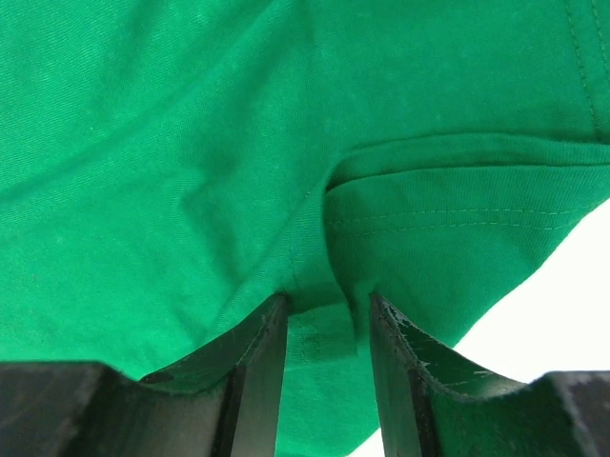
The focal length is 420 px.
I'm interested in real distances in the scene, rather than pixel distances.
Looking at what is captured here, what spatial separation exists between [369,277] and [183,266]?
0.074 metres

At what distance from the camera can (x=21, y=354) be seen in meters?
0.206

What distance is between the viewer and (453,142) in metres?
0.125

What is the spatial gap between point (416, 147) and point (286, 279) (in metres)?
0.067

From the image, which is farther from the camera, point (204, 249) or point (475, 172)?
point (204, 249)

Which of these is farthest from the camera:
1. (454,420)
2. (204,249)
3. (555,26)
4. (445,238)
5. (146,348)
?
(146,348)

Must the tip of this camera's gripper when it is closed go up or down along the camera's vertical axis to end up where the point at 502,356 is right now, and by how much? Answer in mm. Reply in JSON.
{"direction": "down", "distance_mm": 20}

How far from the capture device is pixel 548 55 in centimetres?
11.1

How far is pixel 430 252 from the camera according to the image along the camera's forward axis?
5.47 inches

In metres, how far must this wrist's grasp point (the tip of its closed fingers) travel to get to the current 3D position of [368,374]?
0.039

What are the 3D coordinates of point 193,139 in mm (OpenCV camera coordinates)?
(-37, -30, 142)

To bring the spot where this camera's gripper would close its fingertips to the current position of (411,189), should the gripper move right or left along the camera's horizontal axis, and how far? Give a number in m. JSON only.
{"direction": "right", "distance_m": 0.026}

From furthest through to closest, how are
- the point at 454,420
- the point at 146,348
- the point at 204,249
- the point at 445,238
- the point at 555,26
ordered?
the point at 146,348 > the point at 204,249 > the point at 445,238 > the point at 555,26 > the point at 454,420

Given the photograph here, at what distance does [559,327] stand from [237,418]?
4.91 inches

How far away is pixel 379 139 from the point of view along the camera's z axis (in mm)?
131

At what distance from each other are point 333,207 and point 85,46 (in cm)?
9.7

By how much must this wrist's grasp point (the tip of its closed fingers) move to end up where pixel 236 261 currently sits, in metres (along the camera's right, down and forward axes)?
(-0.034, -0.016, 0.014)

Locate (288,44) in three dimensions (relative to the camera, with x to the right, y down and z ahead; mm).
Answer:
(-5, -56, 126)

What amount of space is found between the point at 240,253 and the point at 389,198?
0.201ft

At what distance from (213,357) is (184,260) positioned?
85 millimetres

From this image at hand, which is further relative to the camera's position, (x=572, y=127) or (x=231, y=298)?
(x=231, y=298)

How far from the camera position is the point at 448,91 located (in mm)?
121

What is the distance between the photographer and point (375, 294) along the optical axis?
0.453 feet

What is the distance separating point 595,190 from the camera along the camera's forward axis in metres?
0.118

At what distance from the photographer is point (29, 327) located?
0.659ft

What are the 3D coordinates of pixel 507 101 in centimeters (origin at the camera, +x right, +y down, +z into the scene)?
(6.0, -3.7, 11.8)

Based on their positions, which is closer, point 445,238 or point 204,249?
point 445,238
